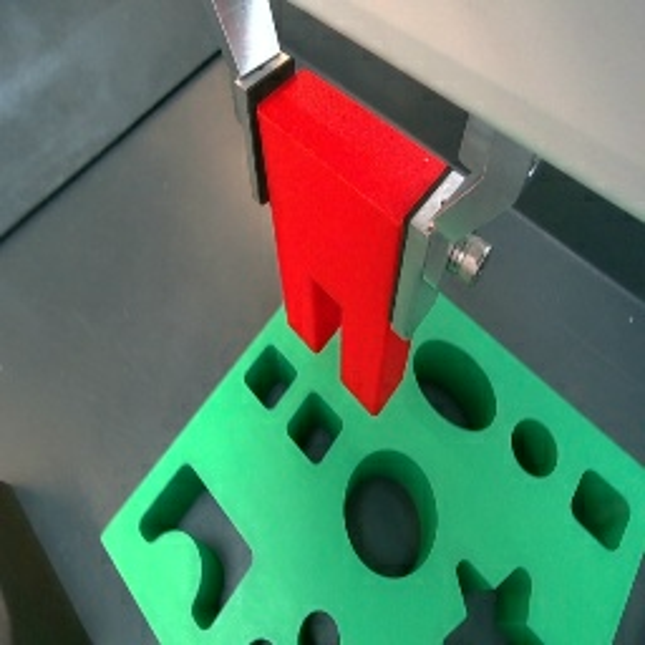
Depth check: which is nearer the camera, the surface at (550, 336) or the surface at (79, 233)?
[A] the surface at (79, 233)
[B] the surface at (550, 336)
[B] the surface at (550, 336)
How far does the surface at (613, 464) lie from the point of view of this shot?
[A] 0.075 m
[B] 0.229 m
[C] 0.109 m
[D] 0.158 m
[B] 0.229 m
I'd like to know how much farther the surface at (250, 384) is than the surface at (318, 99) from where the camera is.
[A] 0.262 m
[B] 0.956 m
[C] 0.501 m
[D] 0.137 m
[D] 0.137 m
